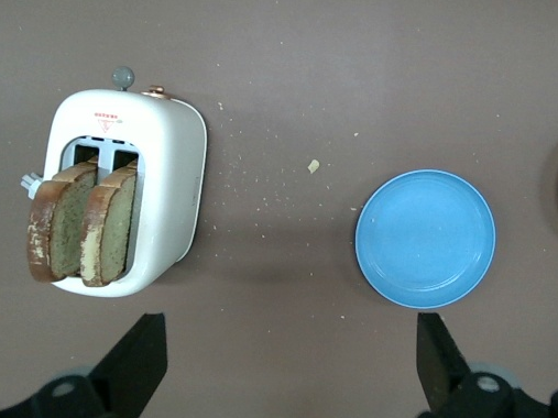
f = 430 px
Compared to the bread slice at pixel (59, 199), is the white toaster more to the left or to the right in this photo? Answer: right
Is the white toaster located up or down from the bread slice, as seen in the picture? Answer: up
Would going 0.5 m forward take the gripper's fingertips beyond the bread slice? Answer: yes
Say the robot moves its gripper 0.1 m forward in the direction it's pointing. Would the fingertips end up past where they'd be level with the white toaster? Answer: no
